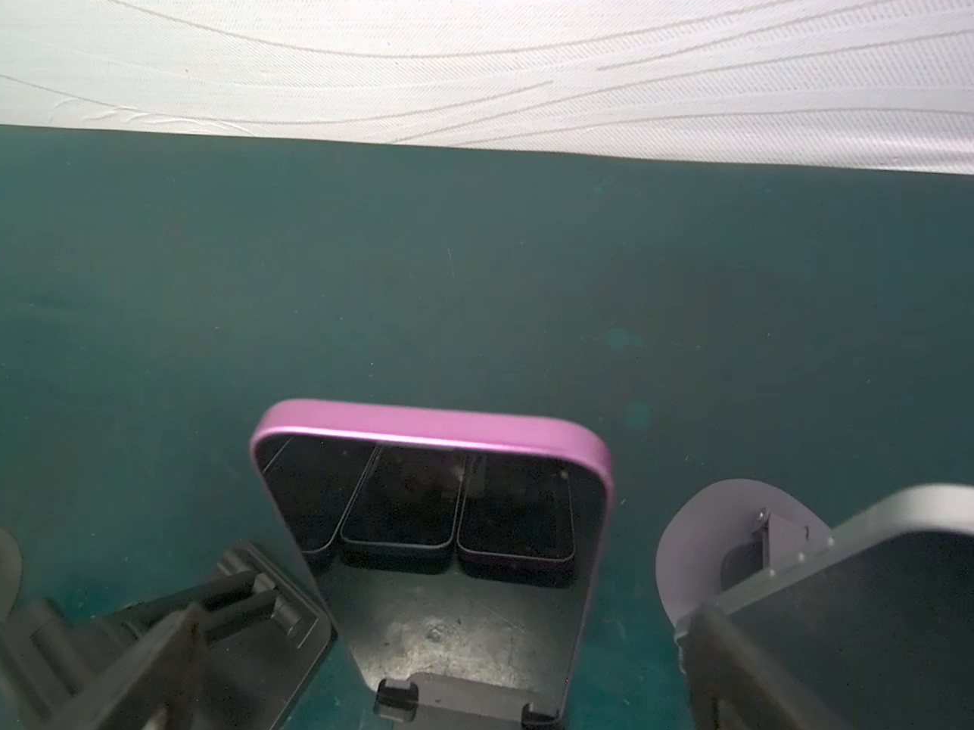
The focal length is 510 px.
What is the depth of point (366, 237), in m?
0.350
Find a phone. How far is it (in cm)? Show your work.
Pixel: (399, 525)
Edges: (356, 495), (457, 512)
Size in the image = sqrt((457 - 356)**2 + (512 - 495)**2) = 102 px
Actual size ~ 2.1 cm
Distance = focal length * actual size / size in the image = 510 * 2.1 / 102 = 10.5 cm
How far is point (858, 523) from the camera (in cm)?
9.7
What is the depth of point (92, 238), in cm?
38.4
